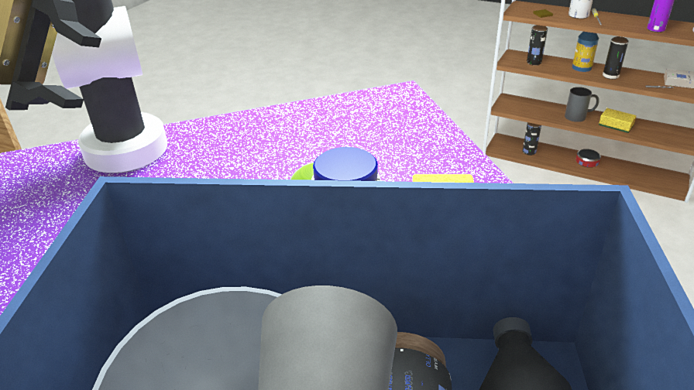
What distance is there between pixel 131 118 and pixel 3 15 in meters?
0.331

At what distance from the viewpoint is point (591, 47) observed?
6.551 feet

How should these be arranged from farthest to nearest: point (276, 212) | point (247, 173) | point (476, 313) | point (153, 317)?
1. point (247, 173)
2. point (476, 313)
3. point (276, 212)
4. point (153, 317)

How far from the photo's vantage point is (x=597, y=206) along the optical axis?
0.434m

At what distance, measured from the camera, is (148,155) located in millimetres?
773

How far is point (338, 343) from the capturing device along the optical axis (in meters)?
0.315

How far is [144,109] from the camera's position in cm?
274.4

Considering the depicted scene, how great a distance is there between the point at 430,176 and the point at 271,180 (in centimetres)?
29.4

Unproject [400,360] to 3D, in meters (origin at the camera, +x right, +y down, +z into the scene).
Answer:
(0.038, 0.118, 0.420)

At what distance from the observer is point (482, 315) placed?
0.512 m

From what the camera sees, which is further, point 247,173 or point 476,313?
point 247,173

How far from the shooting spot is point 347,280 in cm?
49.8

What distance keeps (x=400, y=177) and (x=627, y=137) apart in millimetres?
1592

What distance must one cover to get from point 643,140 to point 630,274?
72.14 inches

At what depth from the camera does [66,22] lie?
0.431 metres

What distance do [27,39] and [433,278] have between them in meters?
0.368

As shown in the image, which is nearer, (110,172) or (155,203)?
(155,203)

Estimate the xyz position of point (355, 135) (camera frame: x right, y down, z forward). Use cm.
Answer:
(1.1, -8.3, 82.8)

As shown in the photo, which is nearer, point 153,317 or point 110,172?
point 153,317

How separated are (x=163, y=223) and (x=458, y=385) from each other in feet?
0.911

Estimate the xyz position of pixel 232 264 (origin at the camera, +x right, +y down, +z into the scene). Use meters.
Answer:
(-0.096, 0.058, 0.496)

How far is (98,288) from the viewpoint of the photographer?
17.57 inches

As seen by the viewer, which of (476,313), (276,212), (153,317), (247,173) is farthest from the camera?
(247,173)
